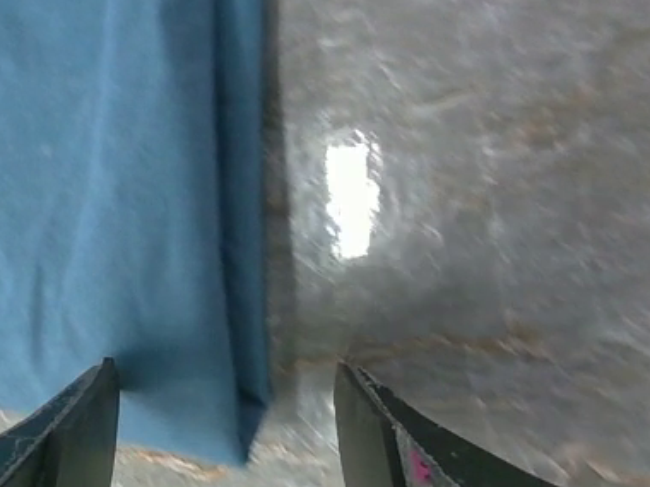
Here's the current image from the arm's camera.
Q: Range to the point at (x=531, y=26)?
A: 0.127 meters
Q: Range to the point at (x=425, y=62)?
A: 0.135 meters
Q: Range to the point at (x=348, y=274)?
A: 0.149 meters
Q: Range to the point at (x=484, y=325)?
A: 0.139 meters
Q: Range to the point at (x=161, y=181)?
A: 0.136 meters
